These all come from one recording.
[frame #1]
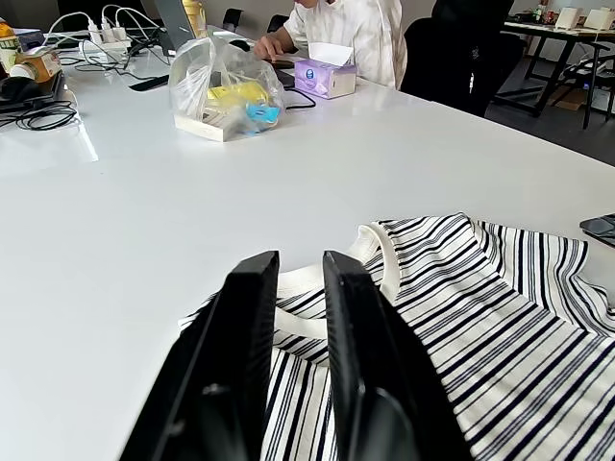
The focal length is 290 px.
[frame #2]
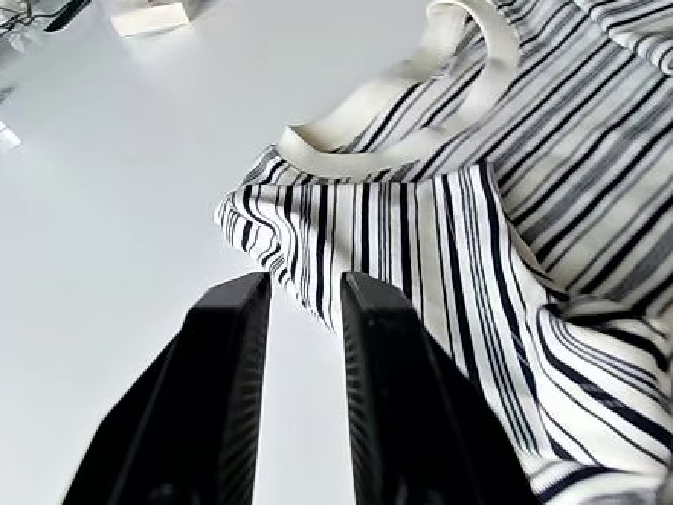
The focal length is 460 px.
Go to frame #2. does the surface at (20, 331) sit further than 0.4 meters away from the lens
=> No
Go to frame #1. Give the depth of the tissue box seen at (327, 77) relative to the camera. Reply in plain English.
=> Around 0.663 meters.
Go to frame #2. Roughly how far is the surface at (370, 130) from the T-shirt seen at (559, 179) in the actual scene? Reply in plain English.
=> My estimate is 0.103 meters.
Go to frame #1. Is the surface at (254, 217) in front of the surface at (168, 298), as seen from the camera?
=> No
